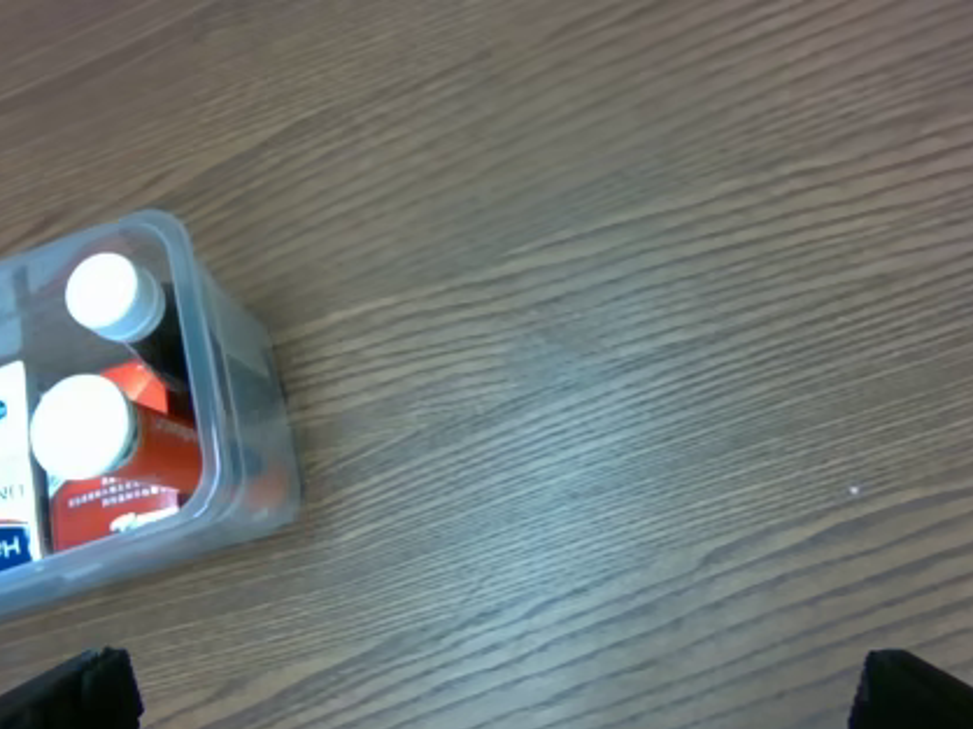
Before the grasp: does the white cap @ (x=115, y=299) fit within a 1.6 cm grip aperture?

no

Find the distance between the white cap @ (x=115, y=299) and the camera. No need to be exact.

roughly 28 cm

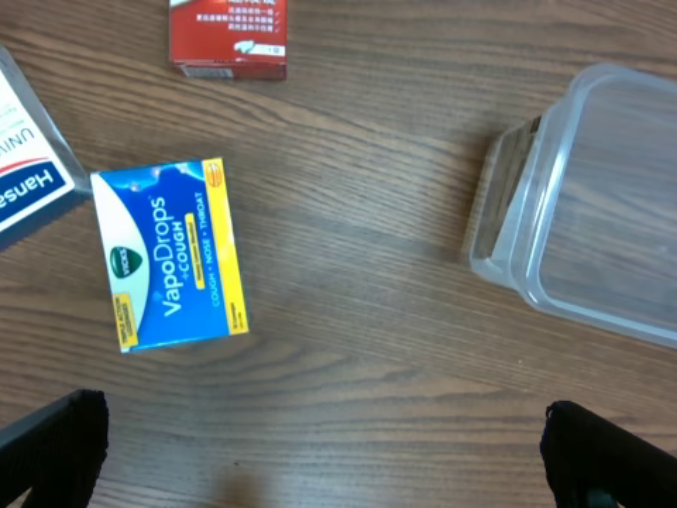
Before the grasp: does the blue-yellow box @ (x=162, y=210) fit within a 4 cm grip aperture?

no

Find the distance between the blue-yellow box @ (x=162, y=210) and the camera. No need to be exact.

roughly 28 cm

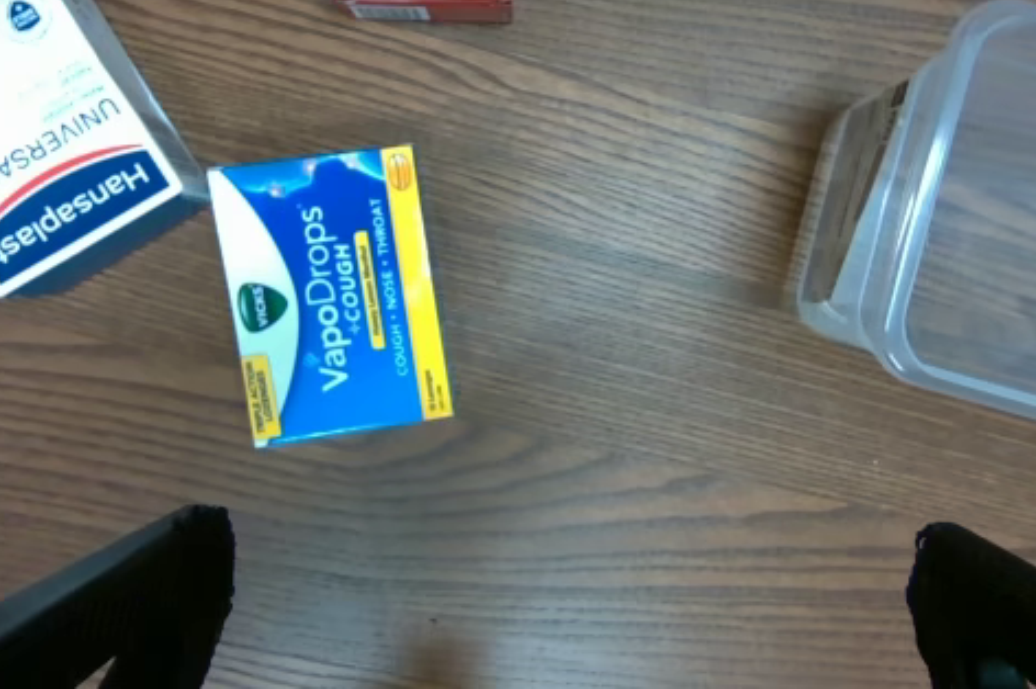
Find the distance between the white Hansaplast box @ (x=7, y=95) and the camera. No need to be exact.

roughly 26 cm

